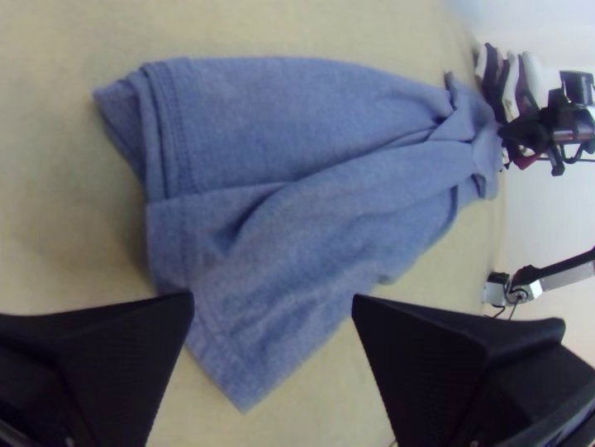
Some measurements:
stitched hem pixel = 179,124
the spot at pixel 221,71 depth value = 13.1 cm.
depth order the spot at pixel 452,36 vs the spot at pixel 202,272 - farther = The spot at pixel 452,36.
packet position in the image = No packet visible.
